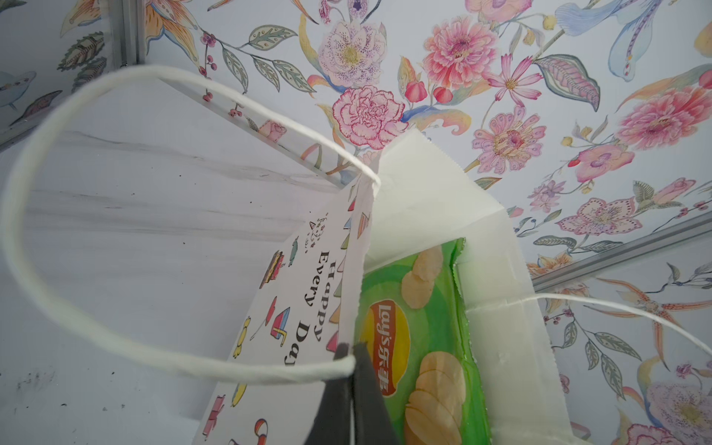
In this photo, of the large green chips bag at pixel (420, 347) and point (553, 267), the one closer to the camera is the large green chips bag at pixel (420, 347).
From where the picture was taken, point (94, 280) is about 11 in away.
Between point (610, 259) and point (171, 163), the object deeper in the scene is point (610, 259).
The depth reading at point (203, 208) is 16 in.
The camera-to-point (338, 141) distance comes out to 23 in.
